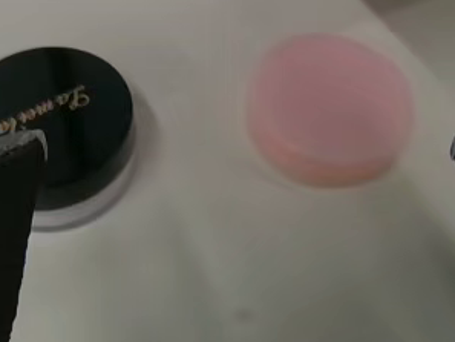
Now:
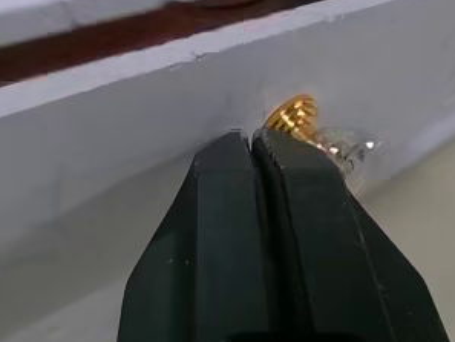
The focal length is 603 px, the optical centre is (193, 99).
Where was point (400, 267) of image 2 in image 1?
on the gripper
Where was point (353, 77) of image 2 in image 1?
out of view
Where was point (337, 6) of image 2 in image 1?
out of view
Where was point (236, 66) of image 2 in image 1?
out of view
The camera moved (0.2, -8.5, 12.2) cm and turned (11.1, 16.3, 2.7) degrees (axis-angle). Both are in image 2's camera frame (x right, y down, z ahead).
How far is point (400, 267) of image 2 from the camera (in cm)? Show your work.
In image 1: it moves with the camera, so can't triangulate
Depth ≈ 6.7 cm
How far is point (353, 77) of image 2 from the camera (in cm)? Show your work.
In image 1: out of view, so can't triangulate
Depth ≈ 12.4 cm
